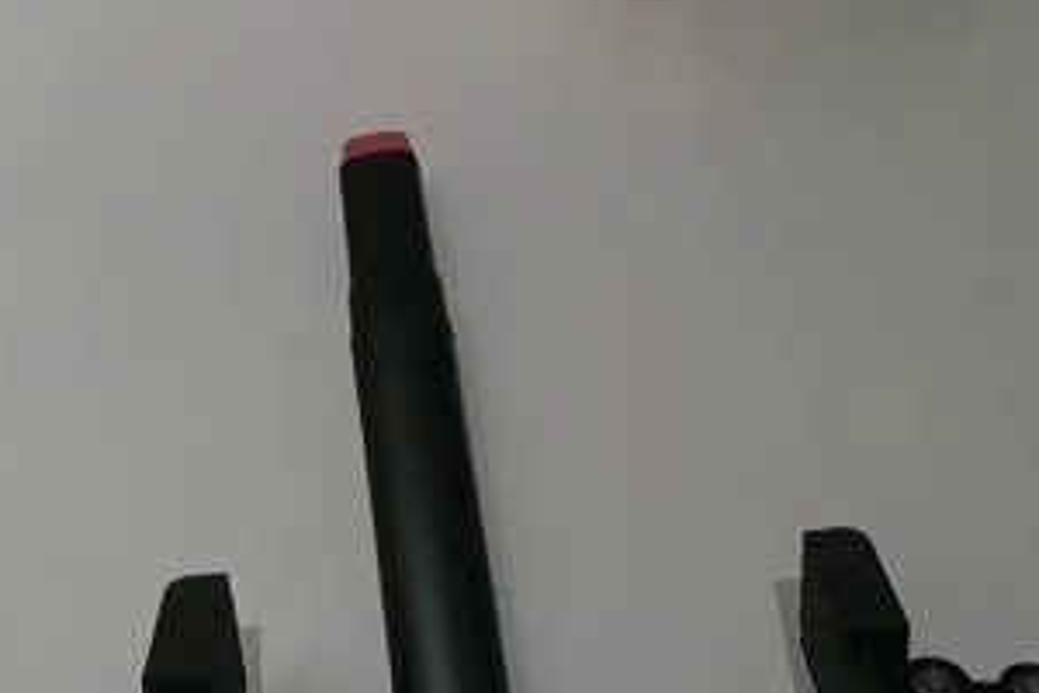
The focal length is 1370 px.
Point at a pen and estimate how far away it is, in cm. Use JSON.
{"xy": [410, 445], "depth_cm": 18.6}
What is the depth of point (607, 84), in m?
0.24
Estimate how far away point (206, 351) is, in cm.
21.5
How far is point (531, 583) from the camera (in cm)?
18.9
